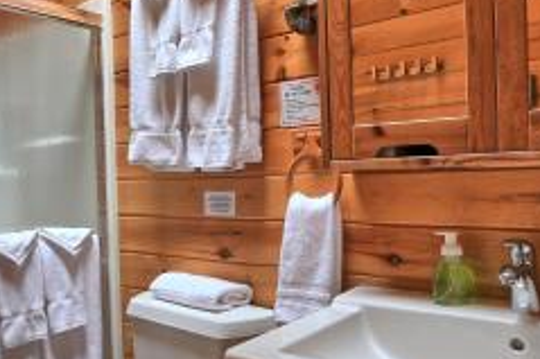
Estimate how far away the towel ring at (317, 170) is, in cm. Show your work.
Endpoints: (313, 135), (313, 197)
Actual size ≈ 15.6 cm
Apparent size = 197 − 135 = 62 px
Focal length ≈ 540 px
Depth = focal length × actual size / apparent size = 540 × 15.6 / 62 = 135.9 cm
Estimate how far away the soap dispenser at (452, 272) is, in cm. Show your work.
Endpoints: (455, 231), (450, 305)
Actual size ≈ 14.7 cm
Apparent size = √((455 − 450)² + (305 − 231)²) = 74 px
Depth = focal length × actual size / apparent size = 540 × 14.7 / 74 = 107.3 cm
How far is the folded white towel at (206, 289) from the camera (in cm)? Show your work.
Endpoints: (150, 283), (251, 301)
Actual size ≈ 26.8 cm
Apparent size = √((251 − 150)² + (301 − 283)²) = 103 px
Depth = focal length × actual size / apparent size = 540 × 26.8 / 103 = 140.5 cm
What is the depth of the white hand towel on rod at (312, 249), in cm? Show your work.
Endpoints: (302, 192), (288, 322)
Actual size ≈ 30.6 cm
Apparent size = √((302 − 288)² + (322 − 192)²) = 131 px
Depth = focal length × actual size / apparent size = 540 × 30.6 / 131 = 126.1 cm
